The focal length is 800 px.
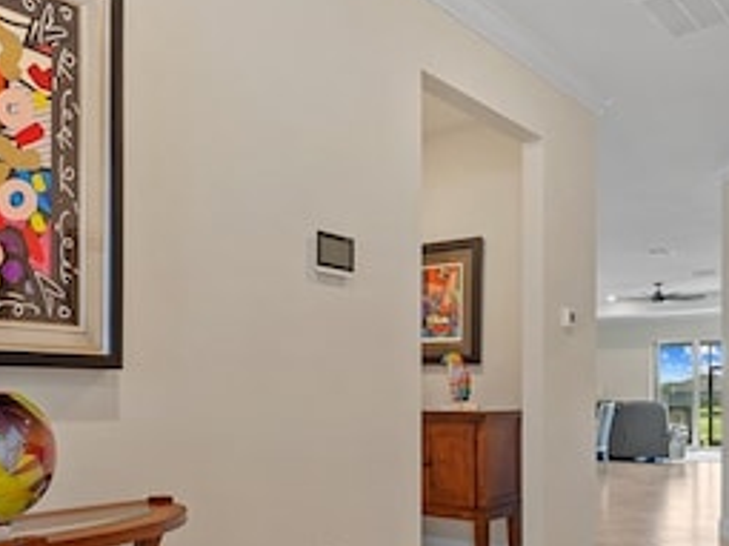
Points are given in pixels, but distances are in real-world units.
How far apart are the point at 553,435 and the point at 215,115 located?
2.30 metres

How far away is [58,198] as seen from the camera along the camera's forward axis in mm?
1869

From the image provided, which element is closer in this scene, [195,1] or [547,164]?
[195,1]

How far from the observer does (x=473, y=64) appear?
345 centimetres

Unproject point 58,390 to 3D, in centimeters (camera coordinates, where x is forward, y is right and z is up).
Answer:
(185, -70, -28)

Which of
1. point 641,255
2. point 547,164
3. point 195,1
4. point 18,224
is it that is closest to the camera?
point 18,224

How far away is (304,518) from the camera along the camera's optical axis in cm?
243

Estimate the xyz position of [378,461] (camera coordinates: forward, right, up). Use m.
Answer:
(2.75, 0.05, -0.67)

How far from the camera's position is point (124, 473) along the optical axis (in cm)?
195

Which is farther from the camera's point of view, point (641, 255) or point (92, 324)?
point (641, 255)

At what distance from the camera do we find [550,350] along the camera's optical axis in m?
3.81

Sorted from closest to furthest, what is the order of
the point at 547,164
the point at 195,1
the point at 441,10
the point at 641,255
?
the point at 195,1 → the point at 441,10 → the point at 547,164 → the point at 641,255

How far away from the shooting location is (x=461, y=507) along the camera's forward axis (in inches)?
152

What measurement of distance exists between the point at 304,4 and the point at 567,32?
57.1 inches

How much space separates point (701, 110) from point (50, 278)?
12.3 ft

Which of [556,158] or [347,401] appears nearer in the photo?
[347,401]

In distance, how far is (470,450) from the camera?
3.88 meters

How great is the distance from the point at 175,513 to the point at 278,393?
0.70 metres

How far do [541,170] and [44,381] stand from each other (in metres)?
2.68

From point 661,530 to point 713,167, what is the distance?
2.56 meters

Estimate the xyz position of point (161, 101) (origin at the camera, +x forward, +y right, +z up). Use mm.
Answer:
(2182, -520, 424)

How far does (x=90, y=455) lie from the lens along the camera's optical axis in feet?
6.21

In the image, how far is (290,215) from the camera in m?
2.50
